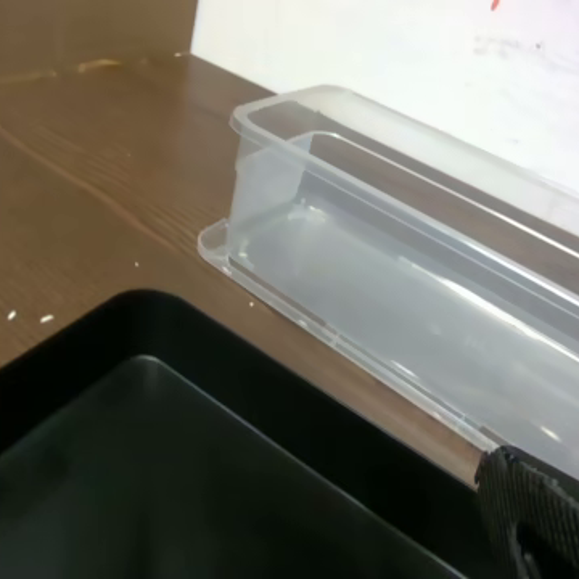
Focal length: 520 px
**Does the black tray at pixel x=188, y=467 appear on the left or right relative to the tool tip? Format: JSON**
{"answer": "left"}

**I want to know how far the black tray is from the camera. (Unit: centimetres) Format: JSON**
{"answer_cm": 23.9}

